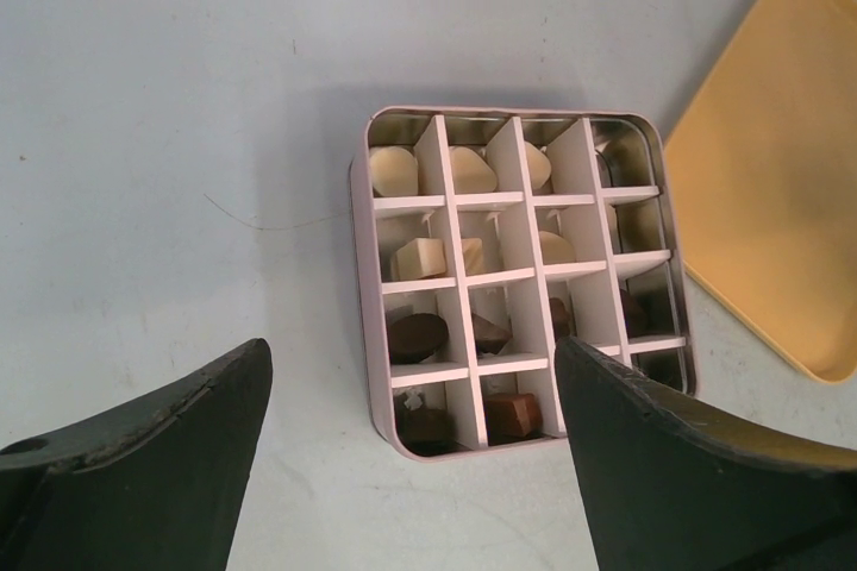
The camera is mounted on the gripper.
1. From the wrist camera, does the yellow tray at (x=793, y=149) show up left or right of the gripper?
Right, I think.
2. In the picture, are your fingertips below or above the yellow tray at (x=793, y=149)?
The fingertips appear below the yellow tray at (x=793, y=149) in the picture.
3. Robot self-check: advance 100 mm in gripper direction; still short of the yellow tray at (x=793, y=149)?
Yes
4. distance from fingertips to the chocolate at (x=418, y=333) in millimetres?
I estimate 134 mm.
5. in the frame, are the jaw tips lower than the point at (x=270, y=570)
No.
